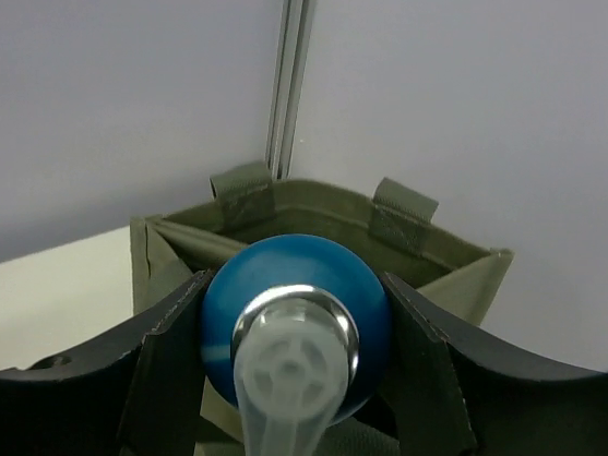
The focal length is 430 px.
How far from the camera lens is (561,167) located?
13.59 inches

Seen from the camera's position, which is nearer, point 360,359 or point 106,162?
point 360,359

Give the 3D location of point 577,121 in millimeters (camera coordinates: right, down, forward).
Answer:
(209, -81, 324)

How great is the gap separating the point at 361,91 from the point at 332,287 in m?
0.45

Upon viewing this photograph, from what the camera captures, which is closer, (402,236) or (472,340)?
(472,340)

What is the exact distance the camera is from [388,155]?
0.51 m

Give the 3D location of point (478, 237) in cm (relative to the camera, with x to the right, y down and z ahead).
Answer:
(17.7, 0.9, 43.4)

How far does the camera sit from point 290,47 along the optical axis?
0.57m

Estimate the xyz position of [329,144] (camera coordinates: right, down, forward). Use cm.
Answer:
(3.5, -11.7, 60.2)

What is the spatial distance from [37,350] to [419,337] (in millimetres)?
489

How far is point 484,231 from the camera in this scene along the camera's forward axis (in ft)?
1.40

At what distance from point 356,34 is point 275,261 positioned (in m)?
0.45

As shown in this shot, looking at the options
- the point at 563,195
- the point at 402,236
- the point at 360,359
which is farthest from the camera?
the point at 563,195

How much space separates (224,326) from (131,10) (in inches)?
18.00

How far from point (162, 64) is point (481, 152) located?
377mm

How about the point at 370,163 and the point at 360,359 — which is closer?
the point at 360,359

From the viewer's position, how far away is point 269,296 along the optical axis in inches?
4.16

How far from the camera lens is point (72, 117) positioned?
495mm

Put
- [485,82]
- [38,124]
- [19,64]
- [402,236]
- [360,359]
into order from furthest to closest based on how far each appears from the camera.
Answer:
[38,124] > [19,64] > [485,82] > [402,236] > [360,359]

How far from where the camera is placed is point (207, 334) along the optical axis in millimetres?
114

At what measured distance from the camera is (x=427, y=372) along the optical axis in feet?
0.29

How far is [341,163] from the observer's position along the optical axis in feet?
1.94
